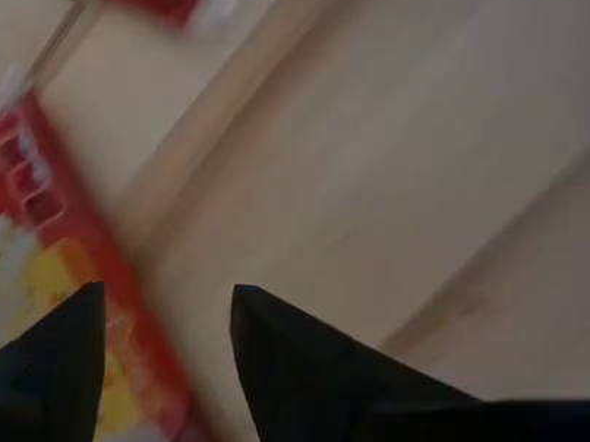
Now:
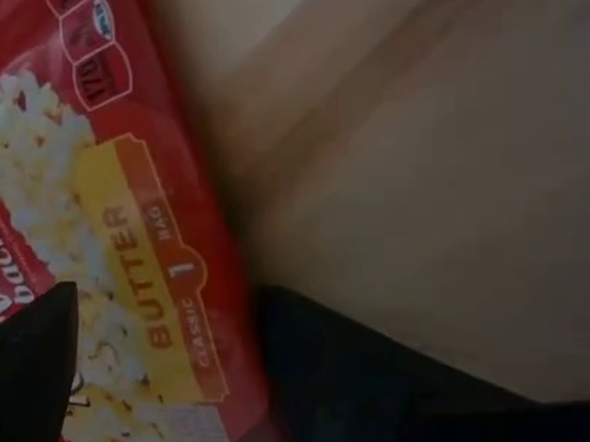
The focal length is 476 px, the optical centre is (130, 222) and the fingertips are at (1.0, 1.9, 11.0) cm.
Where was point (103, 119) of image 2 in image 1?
[46, 233]
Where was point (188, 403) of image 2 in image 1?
[133, 424]
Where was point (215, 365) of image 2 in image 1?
[148, 388]
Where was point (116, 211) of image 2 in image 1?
[64, 292]
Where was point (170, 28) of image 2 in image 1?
[82, 174]
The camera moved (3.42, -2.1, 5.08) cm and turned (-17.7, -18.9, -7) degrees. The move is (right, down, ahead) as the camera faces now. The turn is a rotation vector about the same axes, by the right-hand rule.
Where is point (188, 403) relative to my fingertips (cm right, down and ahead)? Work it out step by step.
Match in image 1: (133, 424)
Lens distortion: small
With the camera's turn undone = (133, 424) rotated by (17.7, 18.9, 7) degrees = (275, 279)
Shift in y = 279 - 403 = -124 px
Pixels from centre = 279 - 222 = 57 px
Depth = (focal length * move down - pixels from centre * move ahead) / shift = (476 * (-2.1) - 57 * 5.08) / (-124) = (-999.6 - 289.56) / (-124) = -1289.16 / (-124) = 10.4 cm
Right of the camera = (x - centre x) * depth / focal length = (188 - 130) * 10.4 / 476 = 1.3 cm
Down from the camera = (y - centre y) * depth / focal length = (403 - 222) * 10.4 / 476 = 4.0 cm
From the fingertips = (right, down, depth) - fingertips = (1.3, 4.0, 10.4) - (1.0, 1.9, 11.0) = (0.3, 2.1, -0.6) cm
Between the fingers? maybe
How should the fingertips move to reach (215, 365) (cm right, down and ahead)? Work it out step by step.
Match in image 1: (148, 388)
Lens distortion: small
With the camera's turn undone = (148, 388) rotated by (17.7, 18.9, 7) degrees = (296, 250)
Shift in y = 250 - 365 = -115 px
Pixels from centre = 250 - 222 = 28 px
Depth = (focal length * move down - pixels from centre * move ahead) / shift = (476 * (-2.1) - 28 * 5.08) / (-115) = (-999.6 - 142.24) / (-115) = -1141.84 / (-115) = 9.9 cm
Right of the camera = (x - centre x) * depth / focal length = (215 - 130) * 9.9 / 476 = 1.8 cm
Down from the camera = (y - centre y) * depth / focal length = (365 - 222) * 9.9 / 476 = 3.0 cm
From the fingertips = (right, down, depth) - fingertips = (1.8, 3.0, 9.9) - (1.0, 1.9, 11.0) = (0.8, 1.1, -1.1) cm
Between the fingers? yes
